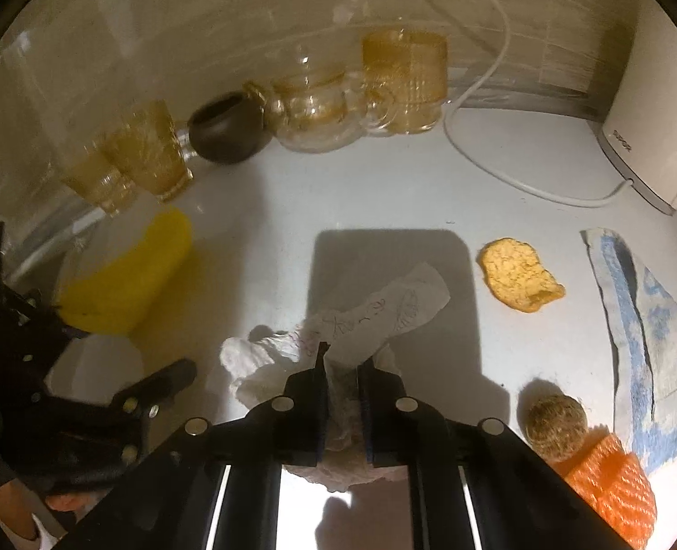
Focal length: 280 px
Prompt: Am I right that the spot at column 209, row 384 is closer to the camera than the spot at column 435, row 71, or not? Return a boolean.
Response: True

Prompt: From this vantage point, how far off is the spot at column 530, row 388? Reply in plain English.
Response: About 113 millimetres from the camera.

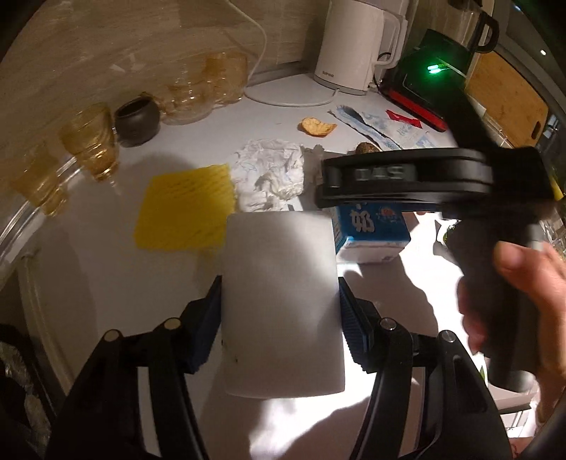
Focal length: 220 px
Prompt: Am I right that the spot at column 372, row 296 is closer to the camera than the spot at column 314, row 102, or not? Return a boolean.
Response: True

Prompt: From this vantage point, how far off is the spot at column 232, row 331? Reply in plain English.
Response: About 94 millimetres from the camera.

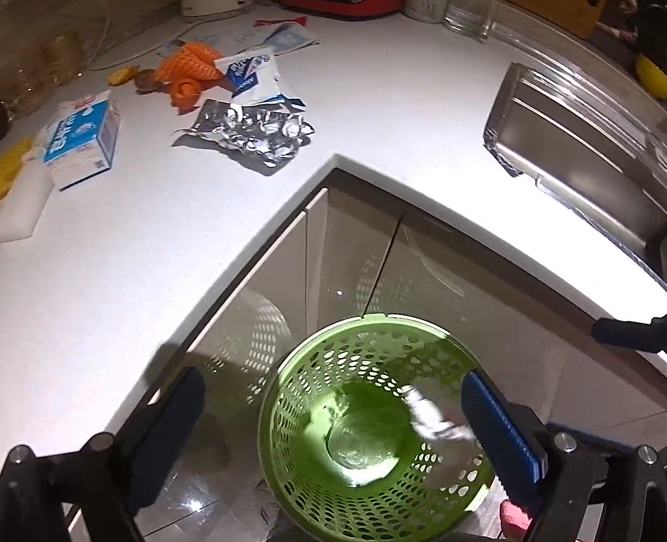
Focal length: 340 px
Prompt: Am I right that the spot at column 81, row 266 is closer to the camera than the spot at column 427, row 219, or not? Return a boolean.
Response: True

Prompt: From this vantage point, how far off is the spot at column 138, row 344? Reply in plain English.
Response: About 180 millimetres from the camera.

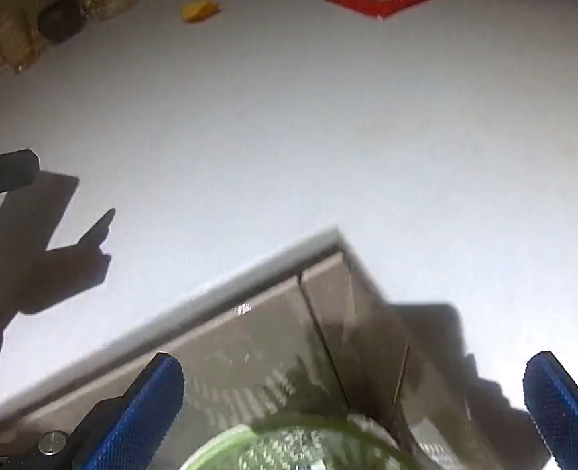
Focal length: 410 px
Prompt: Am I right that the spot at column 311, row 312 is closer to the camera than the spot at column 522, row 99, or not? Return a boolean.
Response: True

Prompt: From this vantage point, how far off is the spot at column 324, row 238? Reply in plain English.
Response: About 241 millimetres from the camera.

